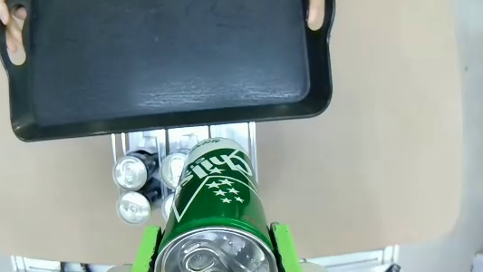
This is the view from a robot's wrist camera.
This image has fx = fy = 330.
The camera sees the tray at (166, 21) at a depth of 37.0cm.
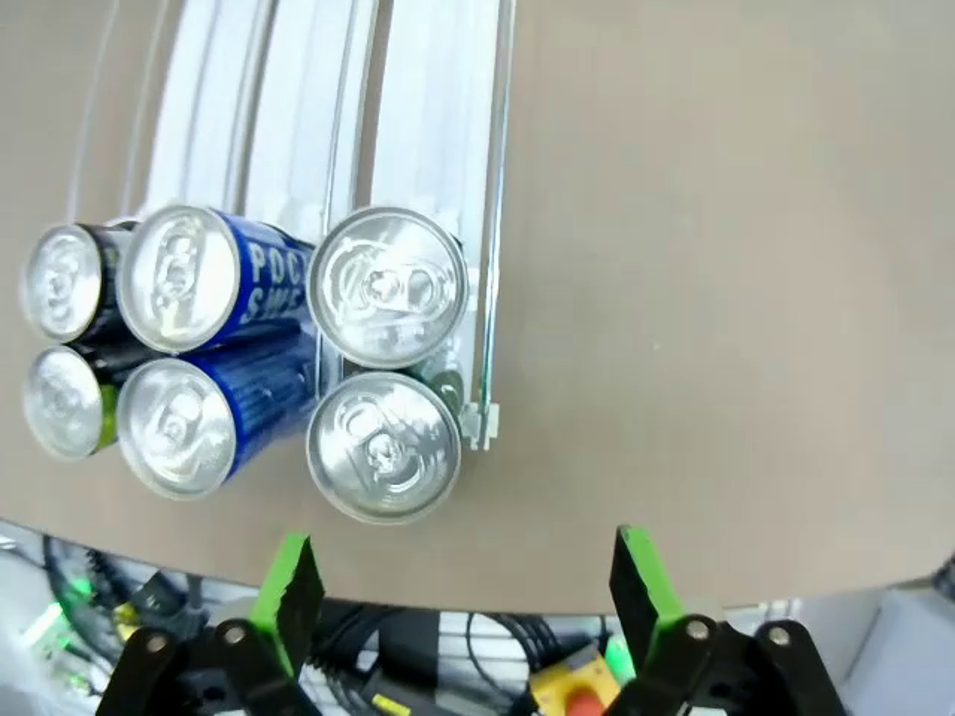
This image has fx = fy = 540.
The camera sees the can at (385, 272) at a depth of 16.8cm.
